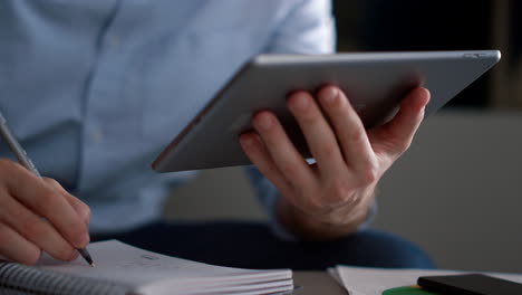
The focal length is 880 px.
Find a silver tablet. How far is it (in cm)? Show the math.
Pixel: (313, 74)
Endpoints: (153, 164), (494, 50)
Span in the image = √((494 - 153)² + (164 - 50)²) = 360 px
Actual span ≈ 25.5 cm
Depth = focal length × actual span / span in the image = 880 × 25.5 / 360 = 62.3 cm
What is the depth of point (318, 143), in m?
0.626
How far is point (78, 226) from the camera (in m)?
0.617
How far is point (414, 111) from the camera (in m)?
0.657
